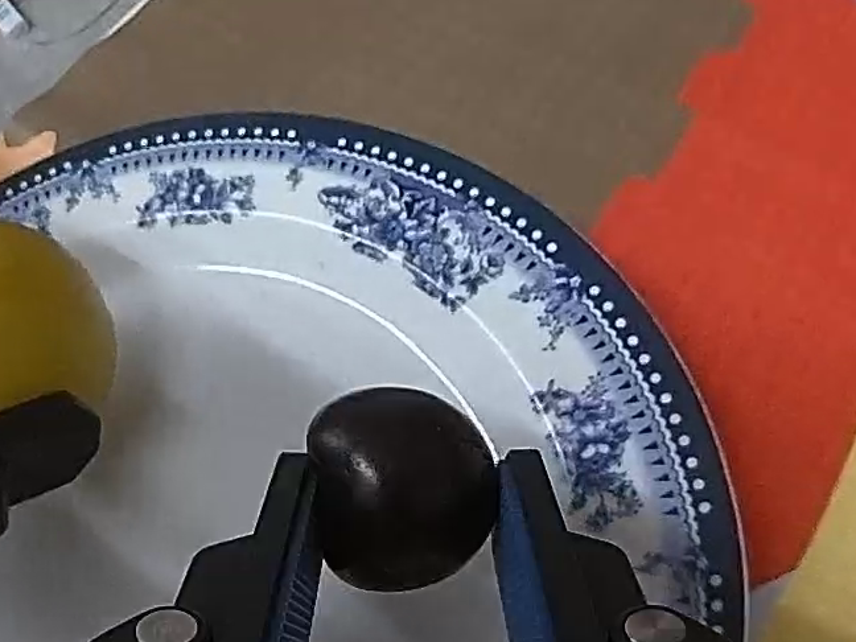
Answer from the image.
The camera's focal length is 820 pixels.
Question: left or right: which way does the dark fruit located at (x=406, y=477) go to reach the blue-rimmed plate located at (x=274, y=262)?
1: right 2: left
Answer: 2

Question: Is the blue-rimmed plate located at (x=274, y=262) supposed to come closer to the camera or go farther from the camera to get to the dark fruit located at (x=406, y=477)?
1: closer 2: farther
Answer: 1

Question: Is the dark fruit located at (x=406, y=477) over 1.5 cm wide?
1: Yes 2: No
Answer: 1

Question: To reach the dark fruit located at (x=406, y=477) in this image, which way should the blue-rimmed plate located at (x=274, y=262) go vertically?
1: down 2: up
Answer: 1

